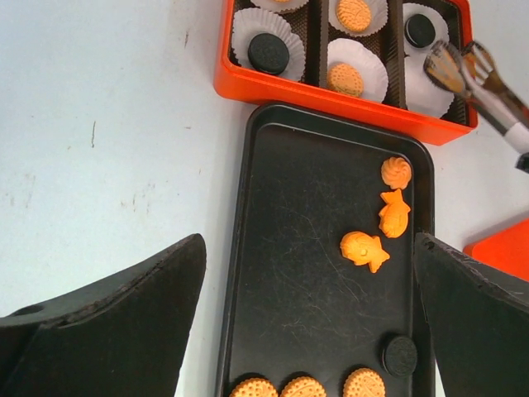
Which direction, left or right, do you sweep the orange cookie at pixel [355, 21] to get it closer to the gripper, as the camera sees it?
left
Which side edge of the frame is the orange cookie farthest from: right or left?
left
